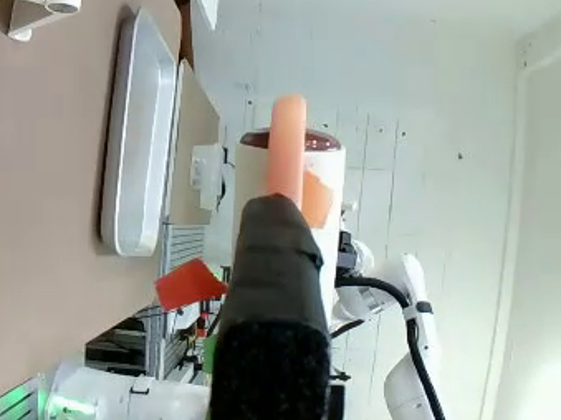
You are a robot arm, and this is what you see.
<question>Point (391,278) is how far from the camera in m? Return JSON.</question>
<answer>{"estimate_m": 1.18}</answer>
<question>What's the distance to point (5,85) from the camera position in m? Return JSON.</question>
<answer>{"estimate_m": 0.48}</answer>
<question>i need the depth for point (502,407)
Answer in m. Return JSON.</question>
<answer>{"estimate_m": 3.88}</answer>
